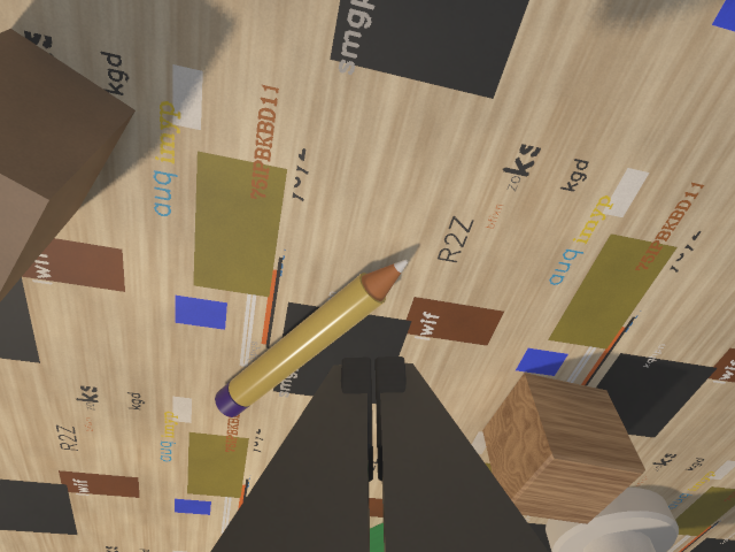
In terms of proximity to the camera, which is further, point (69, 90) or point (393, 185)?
point (393, 185)

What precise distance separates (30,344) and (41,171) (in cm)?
15.4

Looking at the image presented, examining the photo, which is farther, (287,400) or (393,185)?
(287,400)

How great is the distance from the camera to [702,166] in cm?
20.7

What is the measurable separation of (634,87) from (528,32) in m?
0.047

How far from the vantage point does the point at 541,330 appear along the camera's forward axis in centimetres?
26.2

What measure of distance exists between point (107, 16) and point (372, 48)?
3.43 inches

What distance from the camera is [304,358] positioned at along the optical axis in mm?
247

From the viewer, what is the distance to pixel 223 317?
0.252 m

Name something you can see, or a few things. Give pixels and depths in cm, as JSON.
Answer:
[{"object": "marker", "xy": [308, 338], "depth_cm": 24.1}]

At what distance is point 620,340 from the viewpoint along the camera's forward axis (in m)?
0.267

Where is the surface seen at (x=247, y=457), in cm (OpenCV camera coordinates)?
(-7.4, 11.2, 32.2)

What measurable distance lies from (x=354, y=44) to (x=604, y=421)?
222 mm

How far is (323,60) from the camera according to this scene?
0.181 meters

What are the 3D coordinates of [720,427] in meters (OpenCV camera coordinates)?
(0.221, 0.094, 0.315)

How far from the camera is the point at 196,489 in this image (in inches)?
13.46

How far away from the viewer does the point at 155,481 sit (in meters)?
0.335
